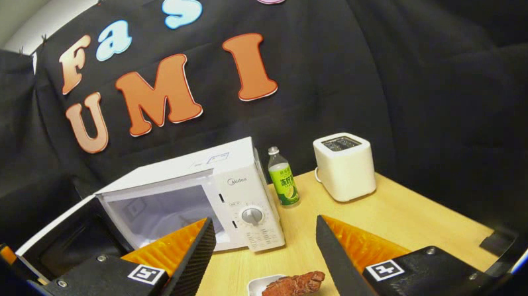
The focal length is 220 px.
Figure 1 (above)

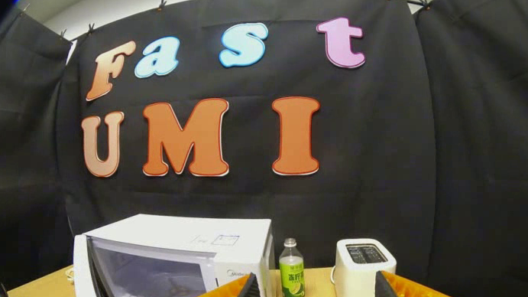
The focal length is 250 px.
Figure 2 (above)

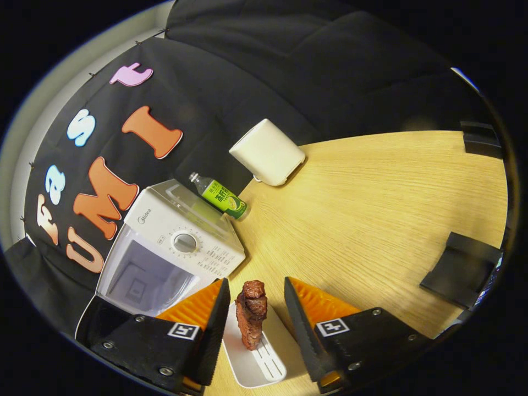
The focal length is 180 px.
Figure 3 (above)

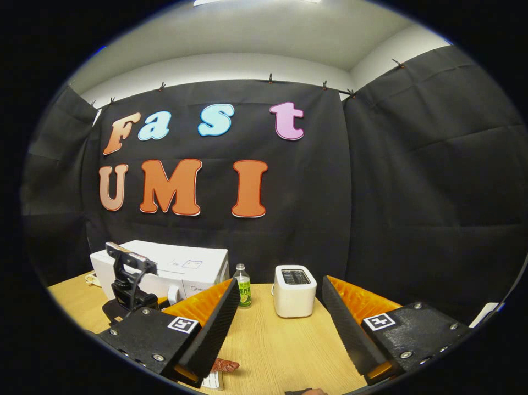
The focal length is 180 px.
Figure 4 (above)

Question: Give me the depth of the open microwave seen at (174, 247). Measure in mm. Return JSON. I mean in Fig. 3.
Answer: {"estimate_mm": 254}

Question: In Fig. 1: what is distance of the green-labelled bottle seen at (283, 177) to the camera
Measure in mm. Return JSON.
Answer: {"estimate_mm": 564}

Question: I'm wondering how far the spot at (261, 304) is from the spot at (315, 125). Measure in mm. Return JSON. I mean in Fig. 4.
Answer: {"estimate_mm": 1015}

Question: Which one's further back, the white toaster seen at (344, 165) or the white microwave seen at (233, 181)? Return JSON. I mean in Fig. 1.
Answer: {"estimate": "white toaster"}

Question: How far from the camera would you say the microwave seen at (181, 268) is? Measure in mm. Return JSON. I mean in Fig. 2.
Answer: {"estimate_mm": 596}

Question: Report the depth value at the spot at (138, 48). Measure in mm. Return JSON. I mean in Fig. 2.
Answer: {"estimate_mm": 954}

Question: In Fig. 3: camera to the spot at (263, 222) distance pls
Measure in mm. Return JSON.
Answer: {"estimate_mm": 377}

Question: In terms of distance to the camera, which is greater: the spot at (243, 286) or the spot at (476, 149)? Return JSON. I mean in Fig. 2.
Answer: {"estimate": "spot at (476, 149)"}

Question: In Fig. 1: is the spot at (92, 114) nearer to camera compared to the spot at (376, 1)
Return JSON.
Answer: {"estimate": false}

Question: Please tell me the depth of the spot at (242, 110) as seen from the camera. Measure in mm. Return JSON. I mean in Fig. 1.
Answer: {"estimate_mm": 797}

